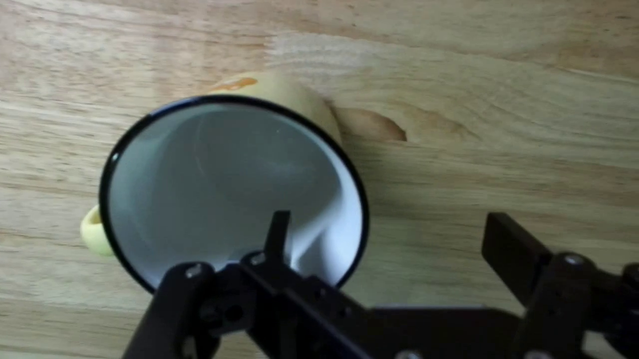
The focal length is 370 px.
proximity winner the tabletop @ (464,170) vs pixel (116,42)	pixel (116,42)
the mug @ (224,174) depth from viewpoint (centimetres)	20.7
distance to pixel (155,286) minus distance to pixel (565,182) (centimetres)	-8.3
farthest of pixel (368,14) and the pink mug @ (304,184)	not found
